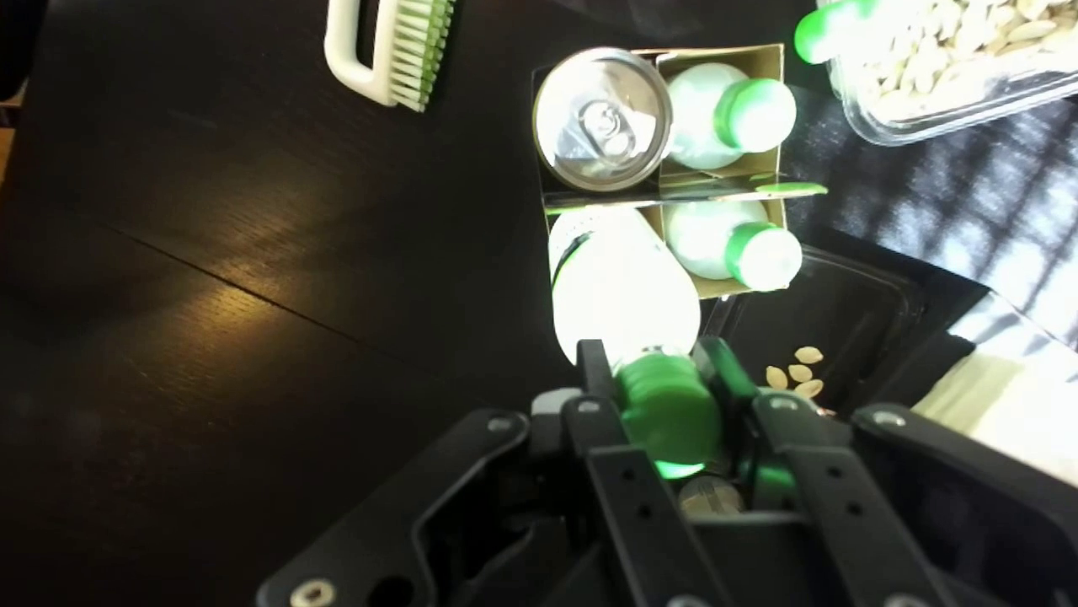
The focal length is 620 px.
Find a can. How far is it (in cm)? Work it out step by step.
Position in the image: (604, 110)
Endpoints: (602, 47), (602, 191)
Apparent span = 191 − 47 = 144 px
Physical span ≈ 5.5 cm
Depth = focal length × physical span ÷ apparent span = 620 × 5.5 ÷ 144 = 23.7 cm
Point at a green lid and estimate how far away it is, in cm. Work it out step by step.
Position in the image: (758, 108)
Endpoints: (714, 115), (796, 115)
Apparent span = 796 − 714 = 82 px
Physical span ≈ 2.9 cm
Depth = focal length × physical span ÷ apparent span = 620 × 2.9 ÷ 82 = 21.9 cm
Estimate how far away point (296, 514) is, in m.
0.48
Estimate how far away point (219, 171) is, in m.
0.40
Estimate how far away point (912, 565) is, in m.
0.07
